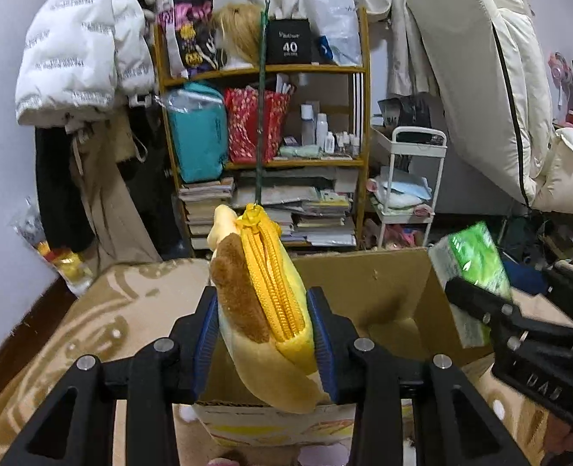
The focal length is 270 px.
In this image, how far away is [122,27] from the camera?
0.489 metres

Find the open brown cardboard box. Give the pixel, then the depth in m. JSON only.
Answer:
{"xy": [376, 289], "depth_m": 0.282}

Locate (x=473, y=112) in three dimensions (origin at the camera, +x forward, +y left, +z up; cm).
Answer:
(62.3, -59.6, 36.5)

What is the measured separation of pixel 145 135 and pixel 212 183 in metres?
0.366

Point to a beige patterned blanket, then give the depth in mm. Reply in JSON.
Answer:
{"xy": [116, 311], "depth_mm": 327}

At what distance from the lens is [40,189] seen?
59.4cm

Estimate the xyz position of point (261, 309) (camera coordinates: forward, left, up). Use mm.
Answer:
(91, 9, -27)

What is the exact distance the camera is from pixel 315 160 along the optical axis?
888 millimetres

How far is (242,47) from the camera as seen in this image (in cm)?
71.9

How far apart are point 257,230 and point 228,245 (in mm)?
13

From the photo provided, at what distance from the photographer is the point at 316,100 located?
3.332 ft

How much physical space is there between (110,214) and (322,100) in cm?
95.4

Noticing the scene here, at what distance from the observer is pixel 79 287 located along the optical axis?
82.3cm

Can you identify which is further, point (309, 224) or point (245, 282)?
point (309, 224)

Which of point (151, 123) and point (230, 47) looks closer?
point (230, 47)

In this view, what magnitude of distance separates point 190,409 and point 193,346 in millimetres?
208

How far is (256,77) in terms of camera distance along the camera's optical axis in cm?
77.0

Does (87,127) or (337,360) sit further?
(87,127)

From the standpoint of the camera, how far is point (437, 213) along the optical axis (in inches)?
50.45
